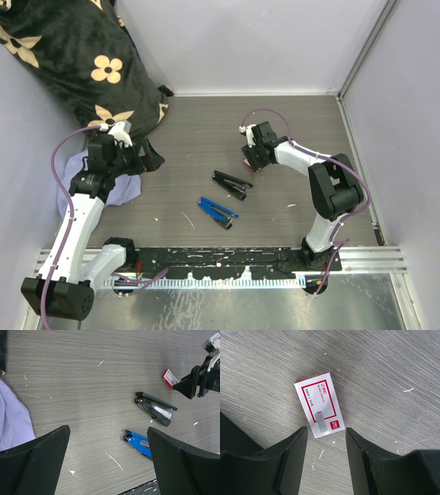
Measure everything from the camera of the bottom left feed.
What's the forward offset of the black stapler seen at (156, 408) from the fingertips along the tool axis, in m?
0.196 metres
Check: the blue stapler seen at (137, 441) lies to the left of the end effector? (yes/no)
No
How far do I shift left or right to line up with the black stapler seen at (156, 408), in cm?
14.6 centimetres to the right
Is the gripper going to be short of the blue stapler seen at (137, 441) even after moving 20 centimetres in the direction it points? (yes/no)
No
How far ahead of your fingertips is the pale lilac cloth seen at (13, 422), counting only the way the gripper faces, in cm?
7.2 centimetres
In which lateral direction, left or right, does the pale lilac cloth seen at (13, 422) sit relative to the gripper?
Left
